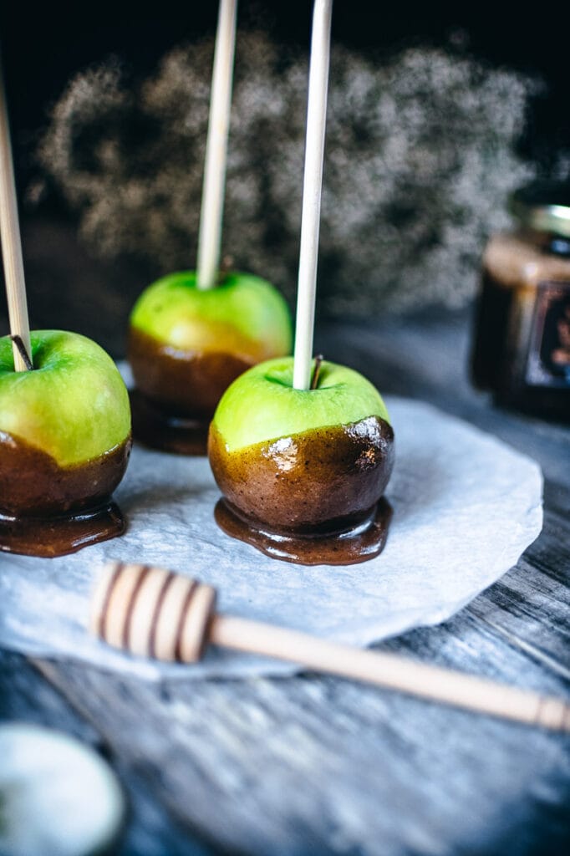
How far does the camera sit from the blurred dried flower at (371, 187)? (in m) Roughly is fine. 0.75 m
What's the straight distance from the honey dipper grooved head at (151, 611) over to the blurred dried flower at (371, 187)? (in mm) 404 mm
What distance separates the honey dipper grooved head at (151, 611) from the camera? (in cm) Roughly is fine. 41 cm
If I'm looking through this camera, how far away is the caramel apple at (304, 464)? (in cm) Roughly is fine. 48 cm
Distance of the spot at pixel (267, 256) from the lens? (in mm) 750 mm
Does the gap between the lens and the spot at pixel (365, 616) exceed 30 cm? Yes
